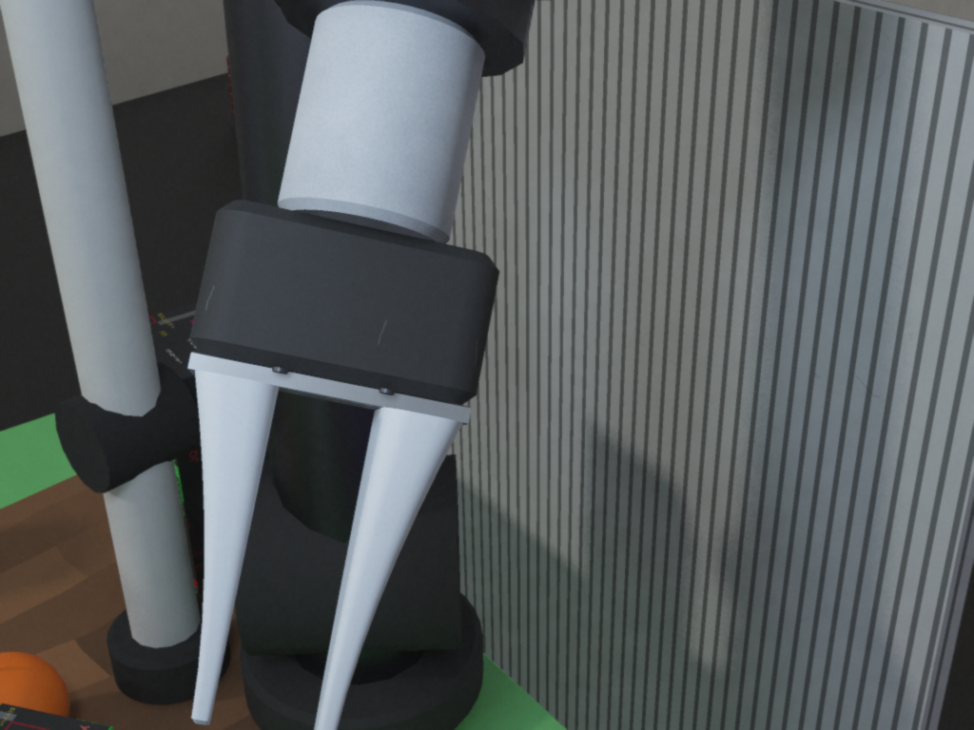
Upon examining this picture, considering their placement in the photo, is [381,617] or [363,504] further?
[381,617]

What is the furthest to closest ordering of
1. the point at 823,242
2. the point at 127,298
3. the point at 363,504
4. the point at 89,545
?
the point at 89,545
the point at 823,242
the point at 127,298
the point at 363,504

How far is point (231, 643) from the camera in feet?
2.631

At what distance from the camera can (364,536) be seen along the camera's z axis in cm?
39.7

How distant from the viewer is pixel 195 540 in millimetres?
806

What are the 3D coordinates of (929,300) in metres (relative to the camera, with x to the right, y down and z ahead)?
(0.238, -0.034, 0.691)

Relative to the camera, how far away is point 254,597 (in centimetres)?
67.4

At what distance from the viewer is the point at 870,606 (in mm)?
802

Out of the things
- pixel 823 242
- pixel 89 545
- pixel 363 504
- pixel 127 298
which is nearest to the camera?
pixel 363 504

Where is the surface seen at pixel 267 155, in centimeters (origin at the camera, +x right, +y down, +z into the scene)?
(-10.2, -9.7, 59.7)

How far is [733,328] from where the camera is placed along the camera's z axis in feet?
2.702

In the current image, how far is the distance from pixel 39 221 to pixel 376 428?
3.415 m

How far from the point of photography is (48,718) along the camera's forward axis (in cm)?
63.6

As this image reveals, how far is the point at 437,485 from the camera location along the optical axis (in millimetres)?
690

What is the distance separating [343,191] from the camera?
39.3 cm

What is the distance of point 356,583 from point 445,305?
3.59 inches

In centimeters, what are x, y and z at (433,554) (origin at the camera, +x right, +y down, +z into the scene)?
(-2.8, 9.9, 67.4)

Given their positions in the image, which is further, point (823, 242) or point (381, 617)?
point (823, 242)

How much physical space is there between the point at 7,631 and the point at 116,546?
151 millimetres

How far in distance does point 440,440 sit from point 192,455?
0.416m

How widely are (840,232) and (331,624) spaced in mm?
356

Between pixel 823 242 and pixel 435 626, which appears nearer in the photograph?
pixel 435 626

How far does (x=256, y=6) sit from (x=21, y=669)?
38.3cm
